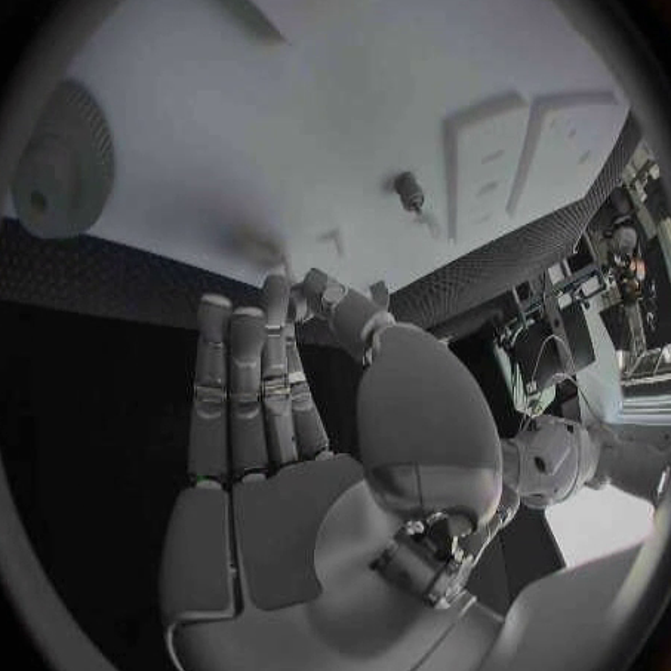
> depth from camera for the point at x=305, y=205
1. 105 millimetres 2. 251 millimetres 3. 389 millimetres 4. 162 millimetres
1
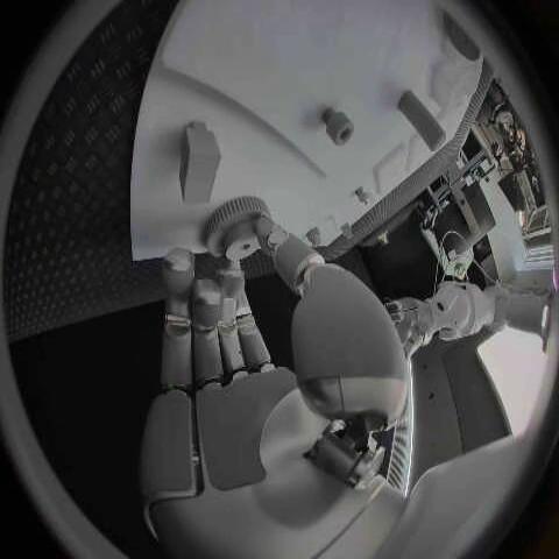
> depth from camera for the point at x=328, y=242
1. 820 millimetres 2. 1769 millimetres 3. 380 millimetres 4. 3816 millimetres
3
